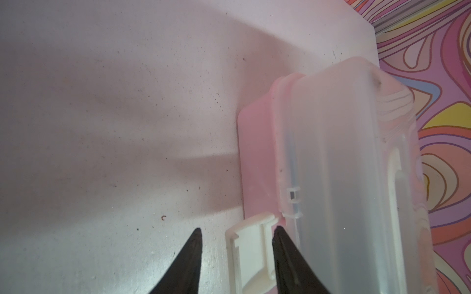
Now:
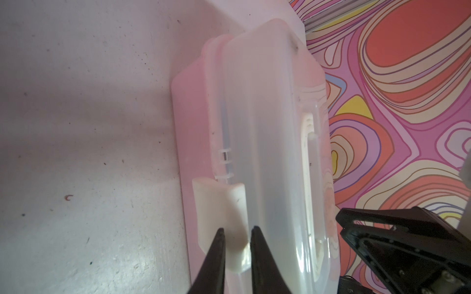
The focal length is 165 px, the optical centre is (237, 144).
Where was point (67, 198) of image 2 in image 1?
[162, 218]
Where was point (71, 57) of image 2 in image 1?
[169, 107]
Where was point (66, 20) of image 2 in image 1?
[167, 79]
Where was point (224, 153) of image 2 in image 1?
[292, 192]
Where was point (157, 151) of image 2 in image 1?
[224, 179]
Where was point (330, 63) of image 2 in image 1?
[412, 65]
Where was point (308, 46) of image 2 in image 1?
[380, 50]
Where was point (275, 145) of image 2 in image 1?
[355, 193]
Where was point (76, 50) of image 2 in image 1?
[172, 101]
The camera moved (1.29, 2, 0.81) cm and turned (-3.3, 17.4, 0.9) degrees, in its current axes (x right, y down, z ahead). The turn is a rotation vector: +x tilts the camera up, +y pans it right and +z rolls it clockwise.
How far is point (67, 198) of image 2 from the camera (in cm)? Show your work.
Match in image 1: (162, 218)
Lens distortion: small
With the camera's turn undone = (162, 218) rotated by (3.3, -17.4, -0.9) degrees = (94, 223)
Parallax in x = 94 − 67 = 27 px
Pixels from centre = 94 − 237 = -143 px
Depth = (focal length × move right − pixels from centre × move ahead) ÷ parallax = (165 × 1.29 − (-143) × 0.81) ÷ 27 = (212.85 − (-115.83)) ÷ 27 = 328.68 ÷ 27 = 12.2 cm
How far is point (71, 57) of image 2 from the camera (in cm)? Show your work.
Match in image 1: (169, 107)
Lens distortion: small, but non-square pixels can throw off triangulation
Estimated depth ≈ 12.2 cm
